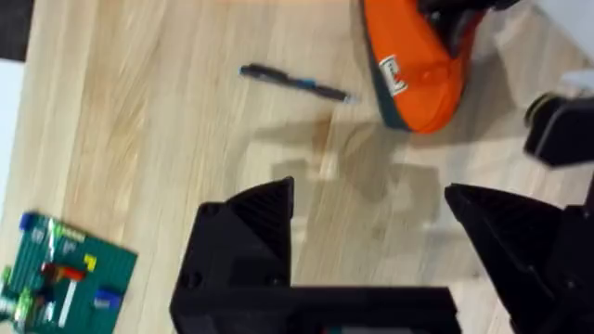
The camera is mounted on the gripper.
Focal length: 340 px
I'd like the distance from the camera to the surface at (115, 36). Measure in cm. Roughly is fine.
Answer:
Estimated at 42 cm.
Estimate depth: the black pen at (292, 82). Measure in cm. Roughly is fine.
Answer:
The camera is 39 cm from the black pen at (292, 82).
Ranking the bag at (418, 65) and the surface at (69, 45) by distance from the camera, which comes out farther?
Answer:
The more distant is the surface at (69, 45).
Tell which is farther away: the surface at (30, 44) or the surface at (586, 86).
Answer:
That would be the surface at (30, 44).
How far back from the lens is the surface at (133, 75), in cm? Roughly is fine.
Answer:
42 cm.
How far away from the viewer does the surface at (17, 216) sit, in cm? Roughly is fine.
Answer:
Close to 46 cm.
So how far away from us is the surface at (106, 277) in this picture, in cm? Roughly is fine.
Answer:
The surface at (106, 277) sits about 44 cm away.
